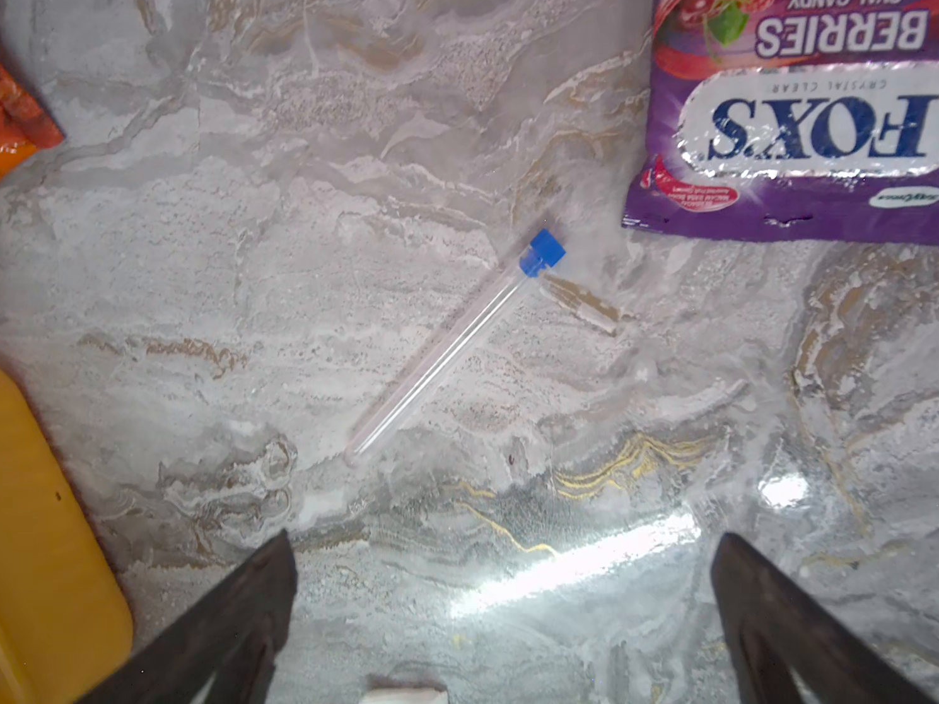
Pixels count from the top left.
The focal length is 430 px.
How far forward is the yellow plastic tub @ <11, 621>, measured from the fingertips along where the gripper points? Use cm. 7.1 cm
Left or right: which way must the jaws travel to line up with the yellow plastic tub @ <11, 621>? Left
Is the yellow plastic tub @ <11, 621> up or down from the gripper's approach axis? Down
